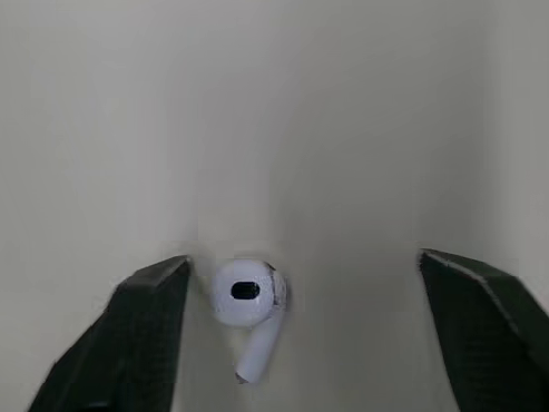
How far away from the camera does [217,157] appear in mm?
99

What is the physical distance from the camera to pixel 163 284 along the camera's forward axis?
8.2 centimetres

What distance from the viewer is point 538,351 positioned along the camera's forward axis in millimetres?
62

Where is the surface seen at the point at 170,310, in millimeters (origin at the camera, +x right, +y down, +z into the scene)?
(-21, 21, 87)

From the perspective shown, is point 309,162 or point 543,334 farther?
point 309,162

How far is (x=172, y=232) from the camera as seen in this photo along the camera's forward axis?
10.2 centimetres

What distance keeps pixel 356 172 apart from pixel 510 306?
43mm

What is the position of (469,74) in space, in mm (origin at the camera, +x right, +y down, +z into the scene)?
(43, -29, 97)

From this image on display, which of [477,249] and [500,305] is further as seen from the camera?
[477,249]

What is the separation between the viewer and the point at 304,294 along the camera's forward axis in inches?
4.03

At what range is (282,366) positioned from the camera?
104mm

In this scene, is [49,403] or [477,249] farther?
[477,249]

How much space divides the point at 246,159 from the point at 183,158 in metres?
0.014

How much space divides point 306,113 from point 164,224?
0.136ft

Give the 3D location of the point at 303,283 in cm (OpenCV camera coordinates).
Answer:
(0.7, 1.8, 10.2)

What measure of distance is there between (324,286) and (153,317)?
4.2cm

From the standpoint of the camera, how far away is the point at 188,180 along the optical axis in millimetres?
100

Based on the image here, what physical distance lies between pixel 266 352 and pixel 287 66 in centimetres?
6.6

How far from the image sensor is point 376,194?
100 mm

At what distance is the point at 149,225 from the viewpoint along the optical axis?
0.102 meters

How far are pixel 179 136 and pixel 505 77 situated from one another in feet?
0.241
